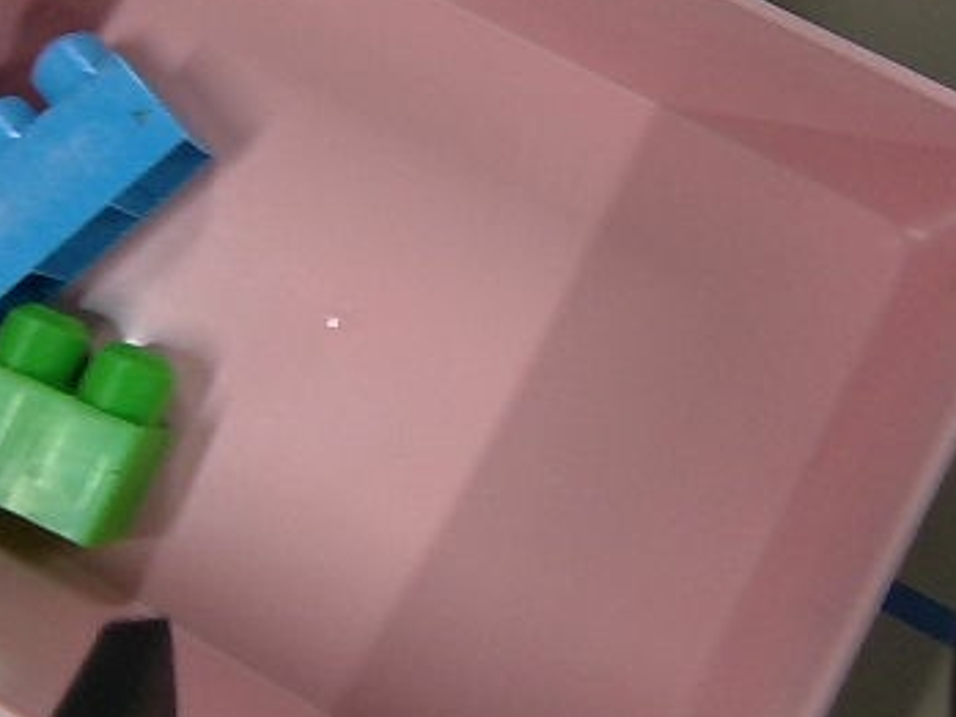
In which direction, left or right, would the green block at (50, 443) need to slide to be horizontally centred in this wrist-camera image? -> right
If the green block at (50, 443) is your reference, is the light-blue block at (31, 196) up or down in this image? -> up
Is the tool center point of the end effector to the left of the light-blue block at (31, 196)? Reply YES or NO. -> NO
